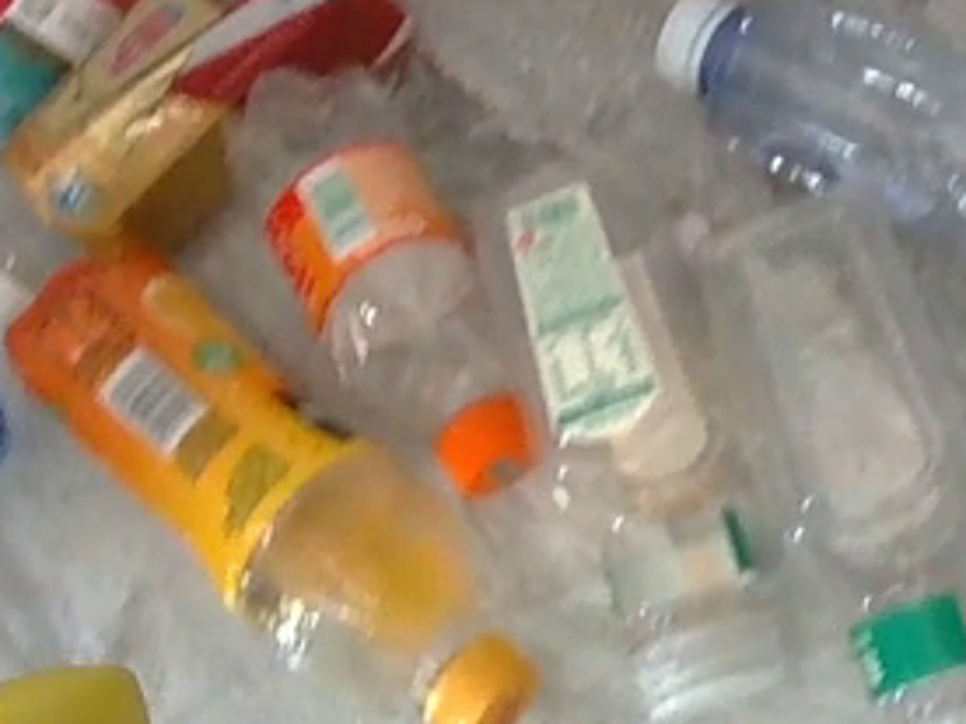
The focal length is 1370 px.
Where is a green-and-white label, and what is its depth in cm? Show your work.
Position in the image: (593, 355)
Endpoints: (528, 327), (630, 302)
Apparent size = √((630 - 528)² + (327 - 302)²) = 105 px
True size ≈ 3.0 cm
Distance = focal length · true size / apparent size = 1370 · 3.0 / 105 = 39.1 cm
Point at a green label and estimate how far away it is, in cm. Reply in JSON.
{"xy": [904, 645], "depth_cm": 34.4}
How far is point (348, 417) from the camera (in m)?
0.432
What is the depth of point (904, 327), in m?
0.380
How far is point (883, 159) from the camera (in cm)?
42.4
